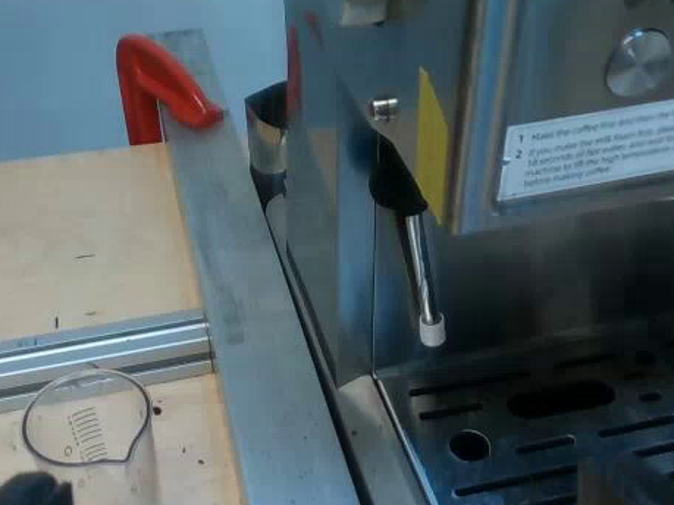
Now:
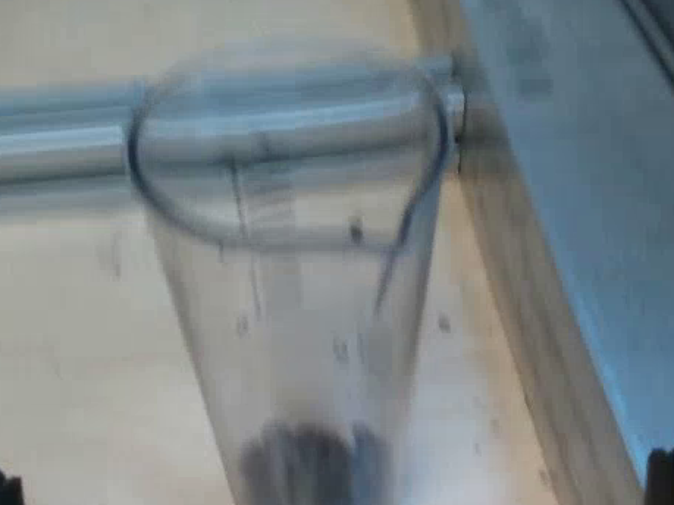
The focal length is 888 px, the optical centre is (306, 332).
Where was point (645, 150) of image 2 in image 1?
[284, 372]
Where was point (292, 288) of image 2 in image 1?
[94, 476]
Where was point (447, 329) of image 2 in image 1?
[204, 464]
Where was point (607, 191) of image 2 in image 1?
[263, 396]
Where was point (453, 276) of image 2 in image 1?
[207, 435]
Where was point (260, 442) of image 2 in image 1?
out of view
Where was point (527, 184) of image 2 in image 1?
[226, 394]
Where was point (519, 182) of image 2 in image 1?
[224, 392]
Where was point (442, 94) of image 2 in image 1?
[197, 333]
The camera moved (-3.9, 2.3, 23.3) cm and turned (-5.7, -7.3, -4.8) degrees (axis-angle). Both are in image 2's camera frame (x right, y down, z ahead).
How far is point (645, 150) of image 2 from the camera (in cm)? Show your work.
Same point in image 1: (284, 372)
Lens distortion: small
Corrected for the turn = (284, 372) rotated by (5.7, 7.3, 4.8) degrees = (398, 286)
Parallax in x = 398 - 645 = -247 px
Pixels from centre = 398 - 306 = 92 px
Depth = (focal length * move right - pixels from centre * move ahead) / parallax = (888 * (-3.9) - 92 * 23.3) / (-247) = (-3463.2 - 2143.6) / (-247) = -5606.8 / (-247) = 22.7 cm
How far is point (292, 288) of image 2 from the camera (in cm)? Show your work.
Same point in image 1: (94, 476)
Lens distortion: small
Corrected for the turn = (94, 476) rotated by (5.7, 7.3, 4.8) degrees = (205, 371)
Parallax in x = 205 - 292 = -87 px
Pixels from centre = 205 - 306 = -101 px
Depth = (focal length * move right - pixels from centre * move ahead) / parallax = (888 * (-3.9) - (-101) * 23.3) / (-87) = (-3463.2 - (-2353.3)) / (-87) = -1109.9 / (-87) = 12.8 cm
